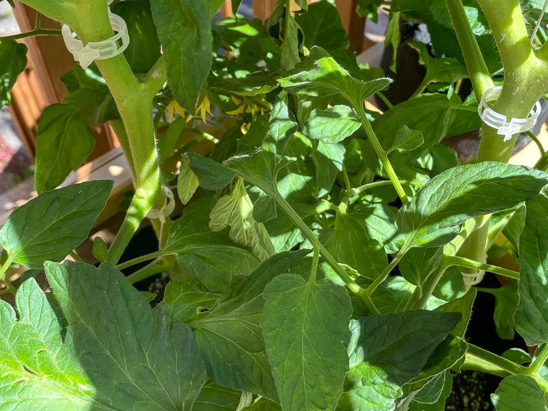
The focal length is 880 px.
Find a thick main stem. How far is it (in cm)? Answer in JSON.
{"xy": [96, 4], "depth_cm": 37.6}
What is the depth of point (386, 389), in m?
0.36
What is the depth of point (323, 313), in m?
0.35
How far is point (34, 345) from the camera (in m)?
0.33
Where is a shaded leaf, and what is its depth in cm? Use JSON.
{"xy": [307, 352], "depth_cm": 33.6}
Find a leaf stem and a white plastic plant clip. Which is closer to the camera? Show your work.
Leaf stem: pixel (464, 34), depth ≈ 45.2 cm
White plastic plant clip: pixel (97, 47), depth ≈ 38.5 cm
Comparison: 38.5 < 45.2
Closer to the camera: white plastic plant clip
